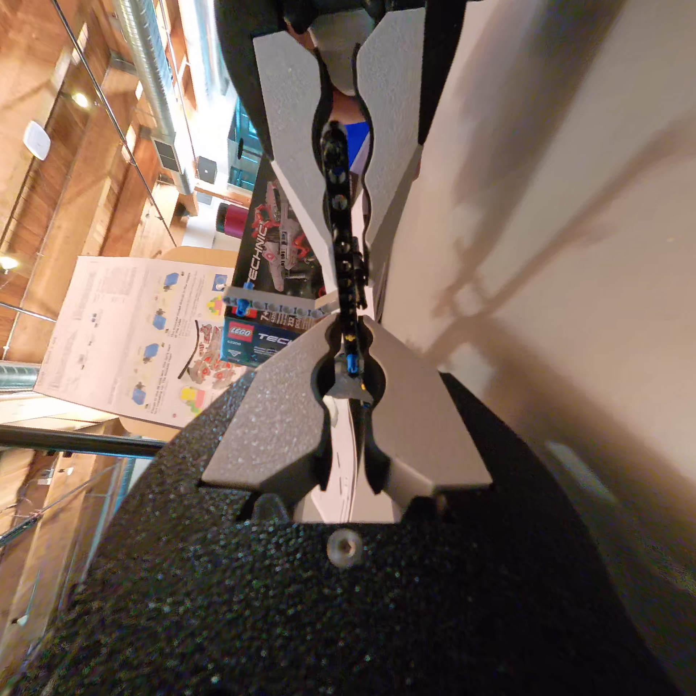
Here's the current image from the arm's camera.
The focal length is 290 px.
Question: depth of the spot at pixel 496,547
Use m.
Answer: 0.050 m

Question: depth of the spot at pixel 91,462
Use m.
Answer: 4.932 m

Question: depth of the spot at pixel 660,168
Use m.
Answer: 0.082 m

